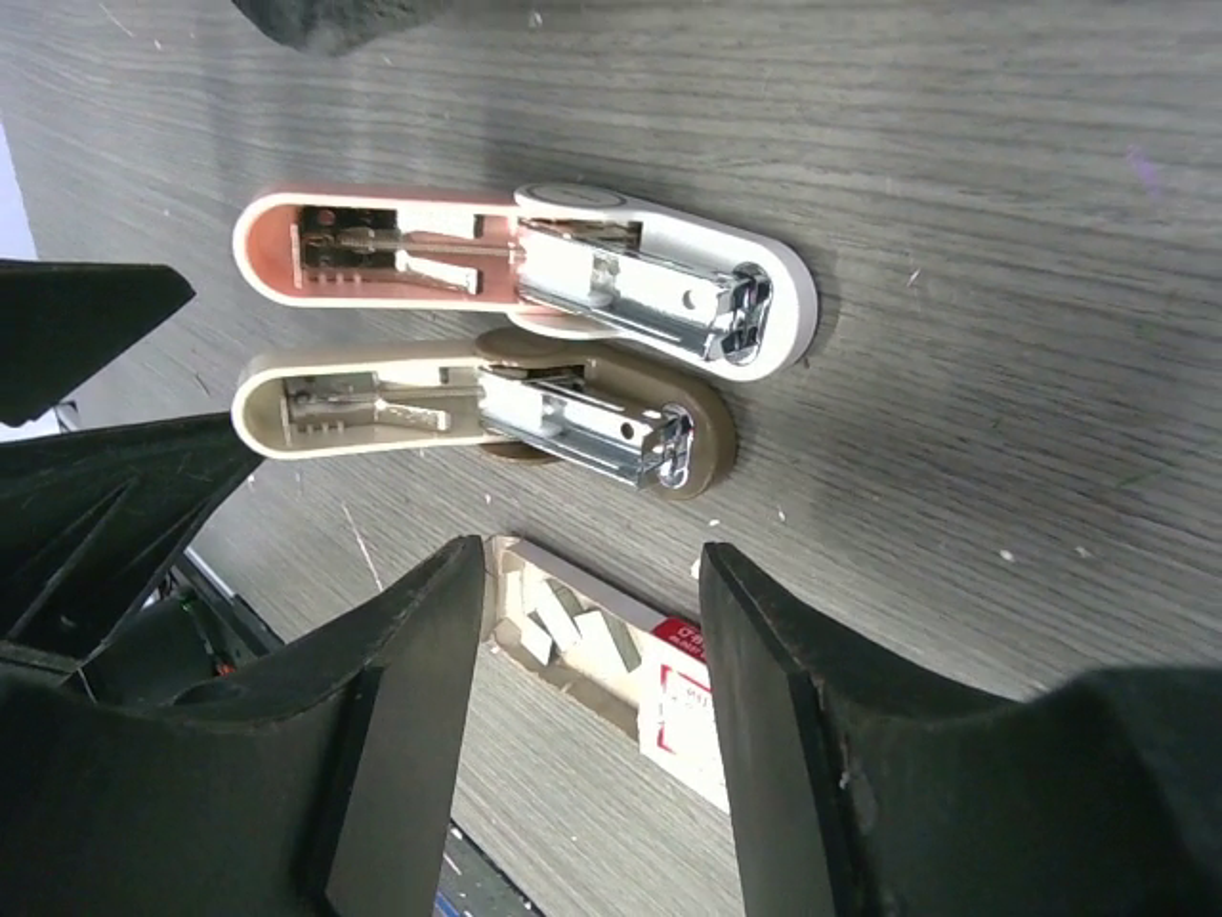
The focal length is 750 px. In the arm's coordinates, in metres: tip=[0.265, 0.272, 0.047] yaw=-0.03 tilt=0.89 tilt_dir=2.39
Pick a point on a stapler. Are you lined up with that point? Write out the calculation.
Stapler: pixel (583, 262)
Where the gripper would land if lowered vertically: (700, 505)
Error right in the image: about -0.017 m
Error up in the image: about 0.055 m
Image right, in the arm's axes = (cos(yaw), sin(yaw)) = (cos(-0.03), sin(-0.03)) = (1.000, -0.030)
Image up, in the arm's axes = (-sin(yaw), cos(yaw)) = (0.030, 1.000)
Move = error right * image right + error up * image up = -0.017 * (1.000, -0.030) + 0.055 * (0.030, 1.000) = (-0.015, 0.056) m
New position = tip + move = (0.265, 0.272) + (-0.015, 0.056) = (0.250, 0.328) m
Distance to move = sqrt((-0.015)^2 + 0.056^2) = 0.058 m
Lined up (within 0.02 m)? 0.058 >= 0.02, so no
